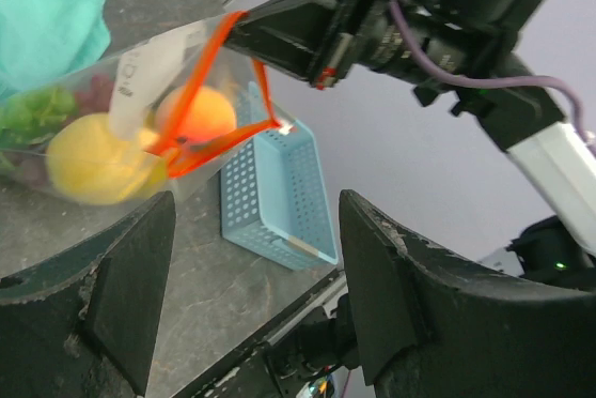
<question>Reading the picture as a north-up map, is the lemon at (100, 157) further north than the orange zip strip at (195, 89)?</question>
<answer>no</answer>
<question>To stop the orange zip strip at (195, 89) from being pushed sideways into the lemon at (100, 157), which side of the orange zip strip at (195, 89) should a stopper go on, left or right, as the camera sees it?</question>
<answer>left</answer>
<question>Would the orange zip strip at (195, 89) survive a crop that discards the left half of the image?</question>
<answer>no</answer>
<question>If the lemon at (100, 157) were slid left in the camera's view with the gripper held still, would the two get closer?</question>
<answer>no</answer>
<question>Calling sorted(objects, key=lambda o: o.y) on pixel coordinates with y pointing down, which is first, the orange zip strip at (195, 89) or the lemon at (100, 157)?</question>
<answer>the orange zip strip</answer>
